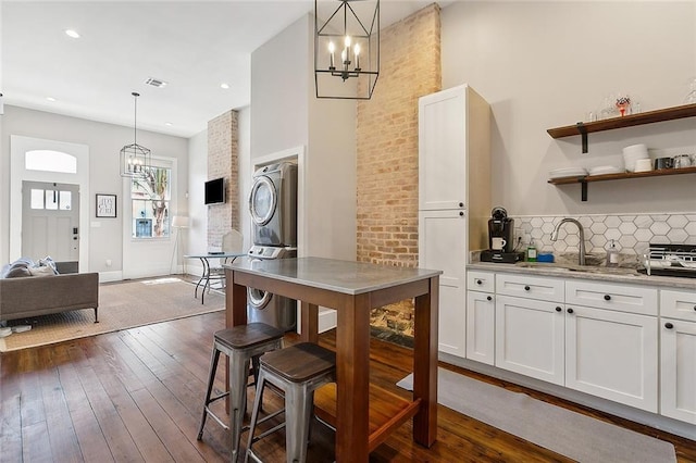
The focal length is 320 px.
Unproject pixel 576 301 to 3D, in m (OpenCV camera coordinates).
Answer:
(1.56, 0.48, 2.18)

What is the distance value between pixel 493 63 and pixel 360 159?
1750 mm

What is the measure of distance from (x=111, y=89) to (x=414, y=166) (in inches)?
211

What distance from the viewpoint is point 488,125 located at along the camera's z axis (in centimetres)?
313

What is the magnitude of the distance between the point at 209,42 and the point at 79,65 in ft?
7.09

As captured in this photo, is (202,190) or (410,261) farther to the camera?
(202,190)

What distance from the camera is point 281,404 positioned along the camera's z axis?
225 centimetres

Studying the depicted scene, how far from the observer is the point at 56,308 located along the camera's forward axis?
3871 millimetres

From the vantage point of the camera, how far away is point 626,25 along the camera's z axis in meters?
2.44

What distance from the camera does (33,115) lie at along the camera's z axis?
6.25 metres

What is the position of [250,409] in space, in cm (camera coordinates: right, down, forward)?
(-67, 123, 221)

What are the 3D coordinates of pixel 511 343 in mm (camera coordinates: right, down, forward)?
(1270, 873, 2475)

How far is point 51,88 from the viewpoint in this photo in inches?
211

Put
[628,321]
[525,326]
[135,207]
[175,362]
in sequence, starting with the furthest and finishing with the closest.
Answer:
[135,207], [175,362], [525,326], [628,321]

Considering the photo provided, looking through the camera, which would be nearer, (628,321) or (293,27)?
(628,321)

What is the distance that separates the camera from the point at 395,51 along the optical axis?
374cm

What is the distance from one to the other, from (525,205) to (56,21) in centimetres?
549

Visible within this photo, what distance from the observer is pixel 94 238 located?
22.8ft

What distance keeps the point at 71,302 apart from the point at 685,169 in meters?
6.09

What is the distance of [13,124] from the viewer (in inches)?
238

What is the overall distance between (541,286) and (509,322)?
14.8 inches

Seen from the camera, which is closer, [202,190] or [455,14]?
[455,14]

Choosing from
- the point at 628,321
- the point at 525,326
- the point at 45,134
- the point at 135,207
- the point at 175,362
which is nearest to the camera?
the point at 628,321
